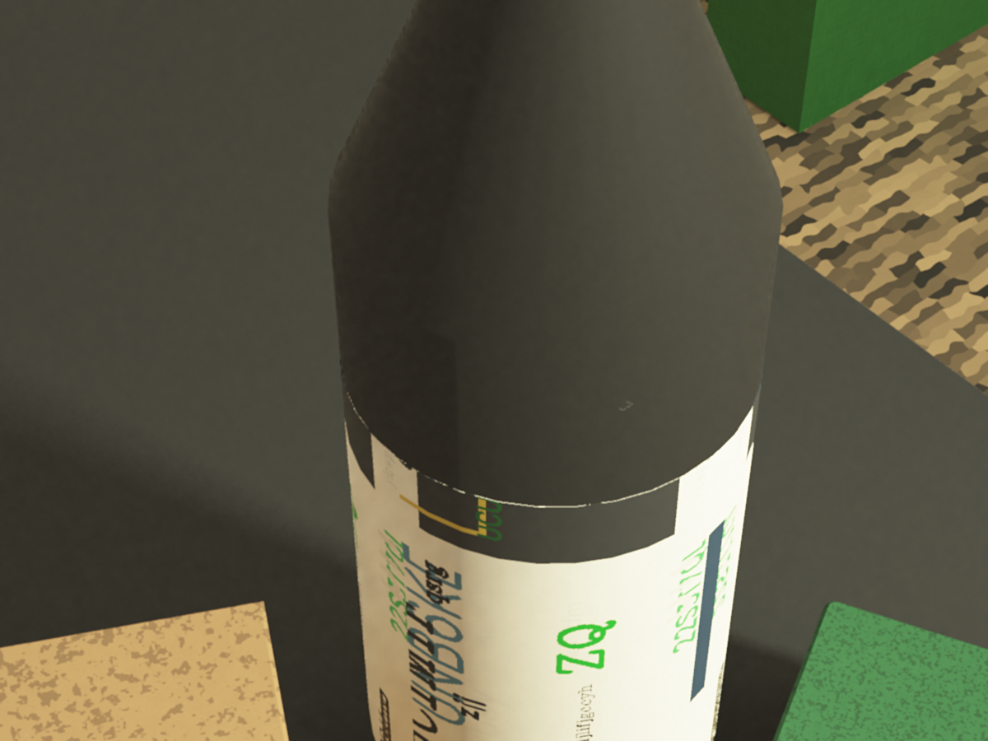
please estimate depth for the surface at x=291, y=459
54.6 centimetres, roughly.

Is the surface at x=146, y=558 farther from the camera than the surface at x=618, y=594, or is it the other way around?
The surface at x=146, y=558 is more distant.

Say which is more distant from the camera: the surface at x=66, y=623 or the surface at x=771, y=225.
The farther one is the surface at x=66, y=623.

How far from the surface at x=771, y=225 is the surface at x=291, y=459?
Looks like 24.4 centimetres.

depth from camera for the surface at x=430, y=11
It's 30.6 centimetres away.

